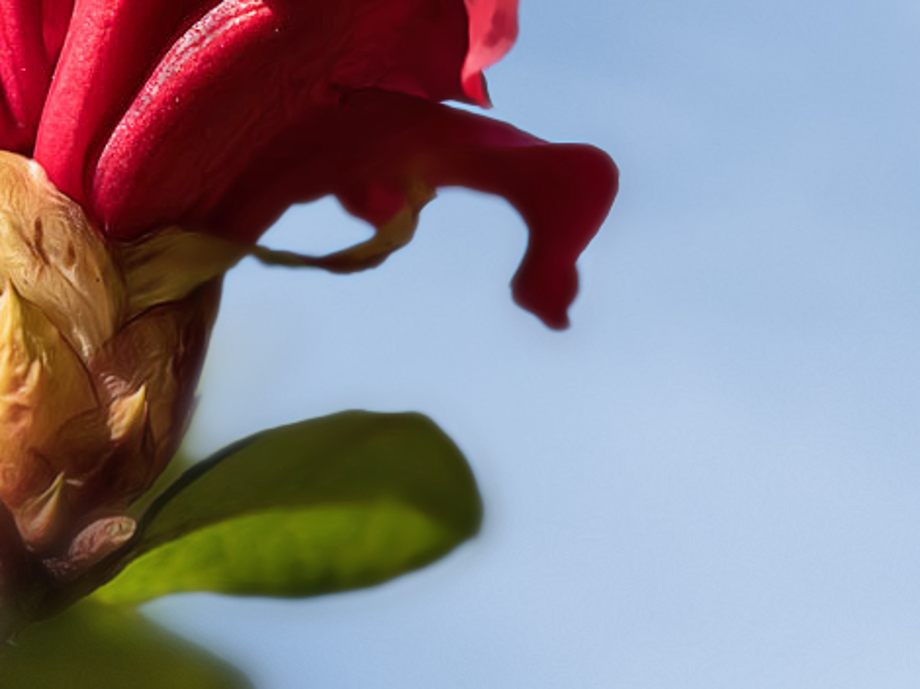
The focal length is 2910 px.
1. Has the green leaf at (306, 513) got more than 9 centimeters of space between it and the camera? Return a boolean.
True
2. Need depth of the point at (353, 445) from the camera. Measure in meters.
0.177 meters
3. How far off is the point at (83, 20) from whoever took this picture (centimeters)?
16.8 centimeters
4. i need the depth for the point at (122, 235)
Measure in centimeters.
16.7 centimeters
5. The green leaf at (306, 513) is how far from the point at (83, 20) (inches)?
1.4 inches
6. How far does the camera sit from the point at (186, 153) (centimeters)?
16.7 centimeters
